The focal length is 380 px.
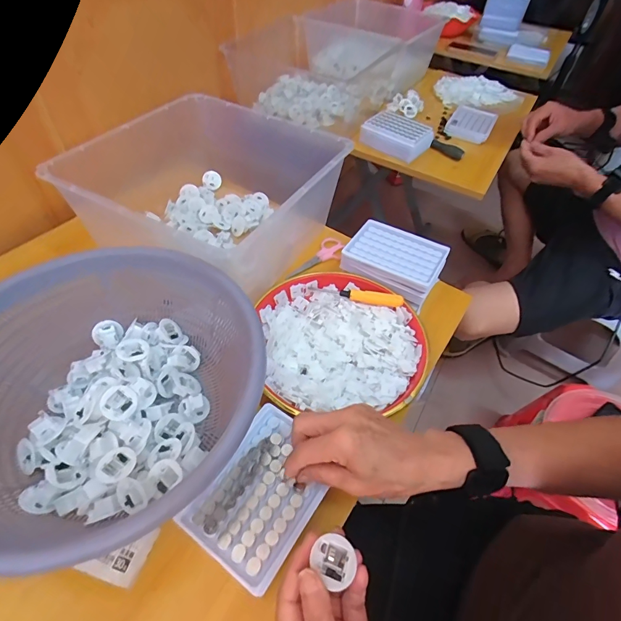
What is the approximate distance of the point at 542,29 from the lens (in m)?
1.154

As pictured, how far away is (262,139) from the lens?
599mm

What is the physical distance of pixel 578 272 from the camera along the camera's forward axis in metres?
0.759

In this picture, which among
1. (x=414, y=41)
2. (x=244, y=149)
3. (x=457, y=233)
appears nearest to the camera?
(x=244, y=149)

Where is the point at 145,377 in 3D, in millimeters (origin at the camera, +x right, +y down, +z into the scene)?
(-176, 72, 404)

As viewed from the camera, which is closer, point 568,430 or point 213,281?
point 568,430

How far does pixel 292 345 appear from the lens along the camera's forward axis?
45.2 centimetres

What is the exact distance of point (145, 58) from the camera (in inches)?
29.26

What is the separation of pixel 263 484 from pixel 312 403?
0.323 feet

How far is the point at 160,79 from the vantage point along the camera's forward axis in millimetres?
780

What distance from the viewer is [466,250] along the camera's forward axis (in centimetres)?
131.6

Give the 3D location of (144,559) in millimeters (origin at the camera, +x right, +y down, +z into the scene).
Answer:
(-144, 217, 329)

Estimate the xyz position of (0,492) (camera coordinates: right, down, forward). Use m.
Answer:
(-0.266, 0.156, 0.324)

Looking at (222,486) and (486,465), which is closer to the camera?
(486,465)

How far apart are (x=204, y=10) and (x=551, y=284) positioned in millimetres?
850

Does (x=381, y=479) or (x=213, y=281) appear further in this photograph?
(x=213, y=281)

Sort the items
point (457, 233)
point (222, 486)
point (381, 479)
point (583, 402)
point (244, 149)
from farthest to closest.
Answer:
1. point (457, 233)
2. point (583, 402)
3. point (244, 149)
4. point (222, 486)
5. point (381, 479)

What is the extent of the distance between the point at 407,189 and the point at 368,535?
1.116 m

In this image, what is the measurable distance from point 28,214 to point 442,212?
47.57 inches

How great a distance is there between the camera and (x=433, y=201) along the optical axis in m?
1.333

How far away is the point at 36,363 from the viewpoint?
15.78 inches

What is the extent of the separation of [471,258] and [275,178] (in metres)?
0.913

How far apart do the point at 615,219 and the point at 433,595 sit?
727mm
